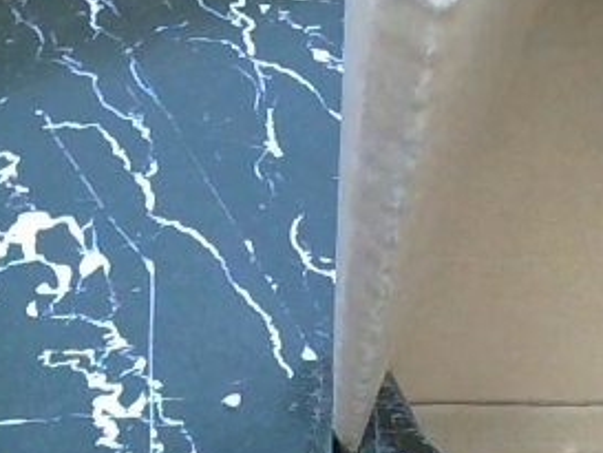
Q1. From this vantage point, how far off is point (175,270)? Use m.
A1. 0.288 meters

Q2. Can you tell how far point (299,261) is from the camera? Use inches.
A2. 11.3 inches

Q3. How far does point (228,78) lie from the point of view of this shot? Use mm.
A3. 352 millimeters

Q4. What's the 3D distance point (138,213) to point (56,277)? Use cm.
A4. 3.6 centimeters

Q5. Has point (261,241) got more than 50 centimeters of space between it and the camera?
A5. nope

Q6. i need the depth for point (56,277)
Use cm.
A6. 28.9 centimeters

